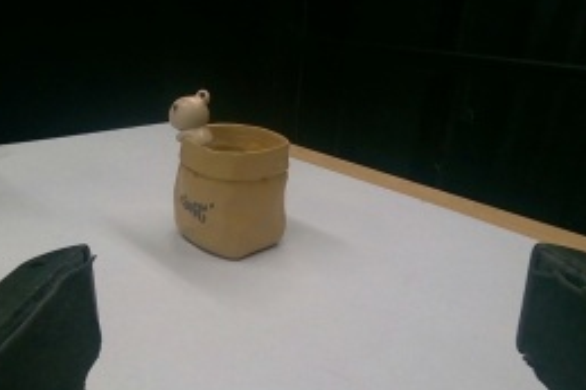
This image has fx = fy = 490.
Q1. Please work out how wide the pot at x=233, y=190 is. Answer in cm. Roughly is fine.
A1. Around 8 centimetres.

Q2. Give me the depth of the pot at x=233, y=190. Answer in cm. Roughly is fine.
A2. Around 32 centimetres.

